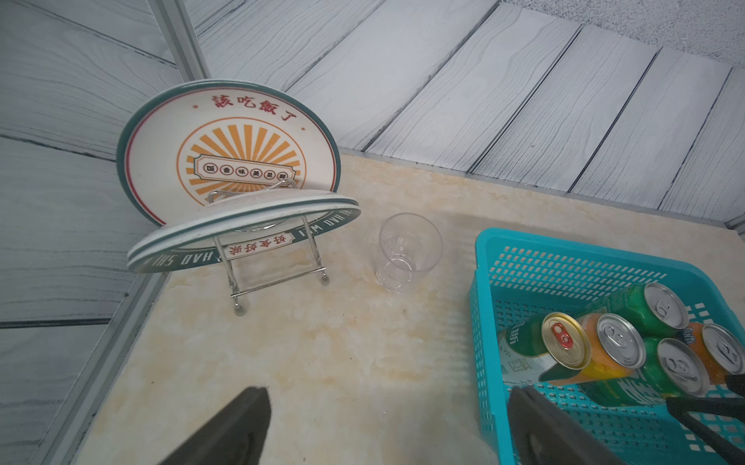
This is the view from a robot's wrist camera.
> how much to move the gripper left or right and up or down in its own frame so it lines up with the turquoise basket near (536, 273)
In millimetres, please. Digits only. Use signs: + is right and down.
(224, 116)
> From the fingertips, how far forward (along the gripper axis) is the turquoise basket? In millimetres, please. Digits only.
253
